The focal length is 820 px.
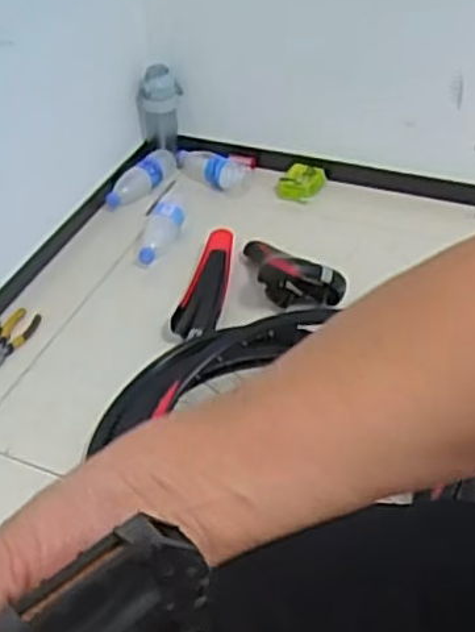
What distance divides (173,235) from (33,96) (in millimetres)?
386

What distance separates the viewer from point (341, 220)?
1.70 meters

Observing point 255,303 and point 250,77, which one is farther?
point 250,77

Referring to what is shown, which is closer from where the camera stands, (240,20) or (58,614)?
(58,614)

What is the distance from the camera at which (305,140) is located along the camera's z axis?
71.45 inches

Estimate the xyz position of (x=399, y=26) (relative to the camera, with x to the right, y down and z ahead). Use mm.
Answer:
(324, -582, 1669)

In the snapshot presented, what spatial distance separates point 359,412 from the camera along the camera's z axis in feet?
1.19

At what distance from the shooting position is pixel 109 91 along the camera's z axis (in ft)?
5.55

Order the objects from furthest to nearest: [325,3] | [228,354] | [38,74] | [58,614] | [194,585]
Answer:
1. [325,3]
2. [38,74]
3. [228,354]
4. [194,585]
5. [58,614]

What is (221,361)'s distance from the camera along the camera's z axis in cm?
136.3

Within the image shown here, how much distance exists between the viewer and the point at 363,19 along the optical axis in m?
1.67

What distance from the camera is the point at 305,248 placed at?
162.4 centimetres

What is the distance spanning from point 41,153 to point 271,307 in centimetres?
56.4

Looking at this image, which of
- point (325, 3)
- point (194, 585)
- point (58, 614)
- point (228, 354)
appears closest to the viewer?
point (58, 614)

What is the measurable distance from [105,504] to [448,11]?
4.913 ft

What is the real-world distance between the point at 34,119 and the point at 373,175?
0.73m

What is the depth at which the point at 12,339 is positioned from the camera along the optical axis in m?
1.46

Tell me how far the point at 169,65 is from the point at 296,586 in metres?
1.45

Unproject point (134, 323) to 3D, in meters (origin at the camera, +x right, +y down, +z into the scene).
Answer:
(-0.196, 0.013, 1.557)

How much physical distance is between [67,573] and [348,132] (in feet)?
5.23

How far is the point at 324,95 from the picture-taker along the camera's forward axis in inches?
69.66

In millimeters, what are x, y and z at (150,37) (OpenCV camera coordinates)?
(-180, -580, 1681)

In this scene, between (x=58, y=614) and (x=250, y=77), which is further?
(x=250, y=77)
